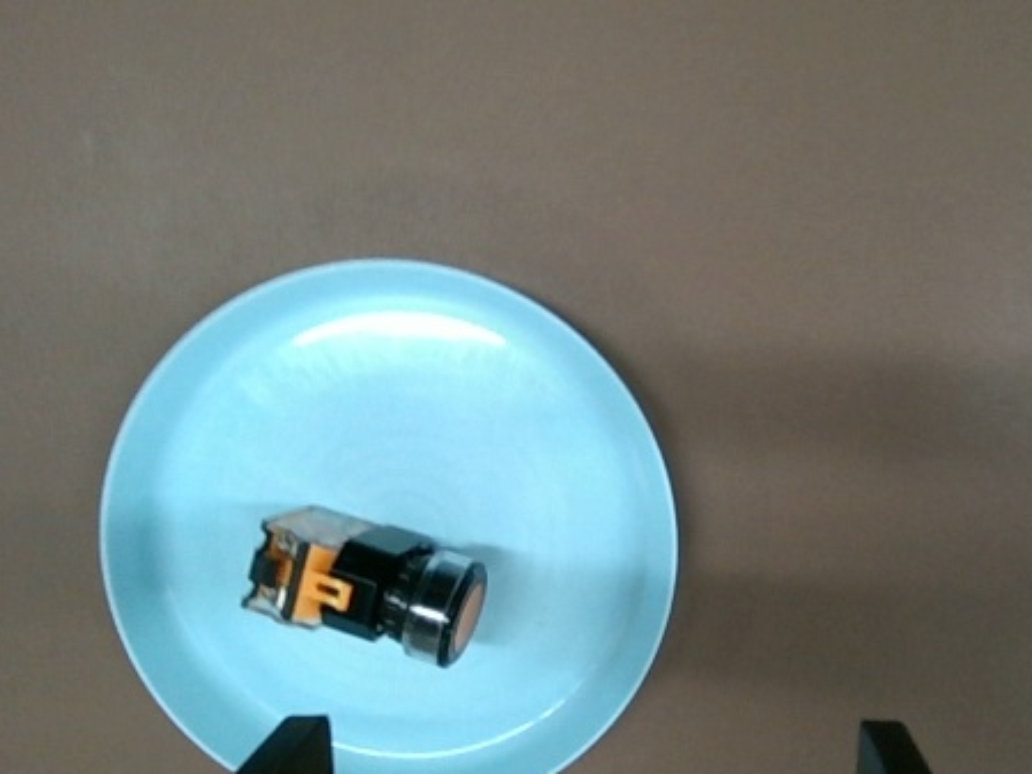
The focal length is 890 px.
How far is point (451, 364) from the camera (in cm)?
29.5
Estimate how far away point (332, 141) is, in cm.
29.1
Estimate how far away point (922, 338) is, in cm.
30.4
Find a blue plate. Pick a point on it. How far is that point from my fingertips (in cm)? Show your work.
Where the fingertips would meet: at (595, 769), depth: about 16.4 cm
Blue plate: at (405, 393), depth: about 29.7 cm
Ahead = object depth - fingertip depth = 29.7 - 16.4 = 13.3 cm
Right of the fingertips: about -7.1 cm
Down from the fingertips: about -7.5 cm
Total distance = sqrt(ahead^2 + right^2 + down^2) = sqrt(13.3^2 + (-7.1)^2 + (-7.5)^2) = 16.8 cm
